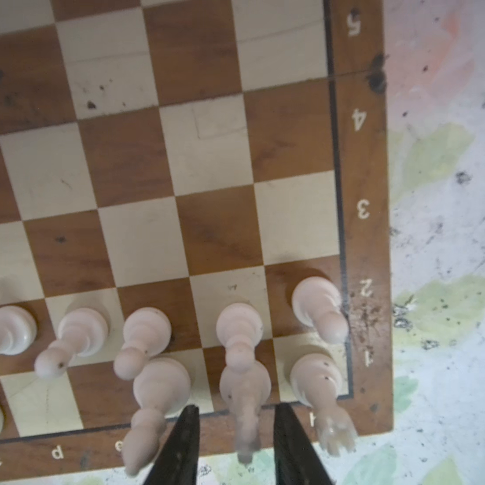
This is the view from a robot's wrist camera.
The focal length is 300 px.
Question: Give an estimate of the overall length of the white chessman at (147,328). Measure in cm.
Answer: Somewhere around 2.2 centimeters.

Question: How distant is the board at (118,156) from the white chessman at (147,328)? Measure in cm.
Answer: The distance is about 5.2 centimeters.

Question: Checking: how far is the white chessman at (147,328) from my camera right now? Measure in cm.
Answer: Approximately 9.9 centimeters.

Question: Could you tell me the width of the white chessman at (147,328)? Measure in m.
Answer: Close to 0.013 meters.

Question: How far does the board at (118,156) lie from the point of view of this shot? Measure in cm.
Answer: About 9.3 centimeters from the camera.

